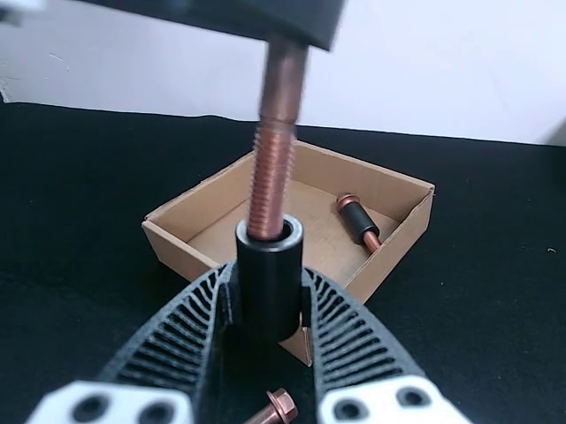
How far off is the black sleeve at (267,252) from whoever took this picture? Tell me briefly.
The range from the camera to the black sleeve at (267,252) is 10.5 cm.
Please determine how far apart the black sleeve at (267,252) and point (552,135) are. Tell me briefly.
Going straight from the black sleeve at (267,252) to point (552,135) covers 48.4 cm.
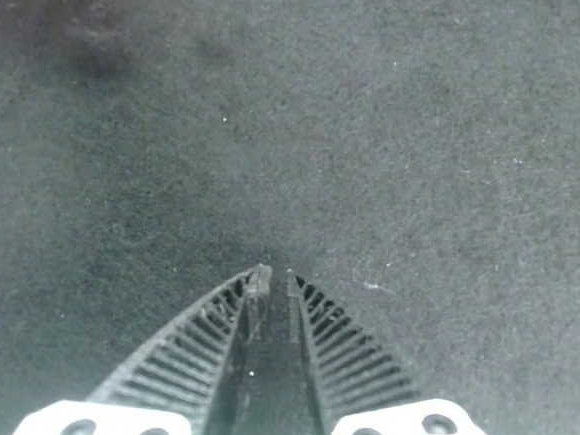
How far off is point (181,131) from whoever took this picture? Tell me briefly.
The range from the camera to point (181,131) is 15.4 cm.
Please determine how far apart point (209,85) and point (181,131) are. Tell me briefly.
Going straight from point (209,85) to point (181,131) covers 1.9 cm.
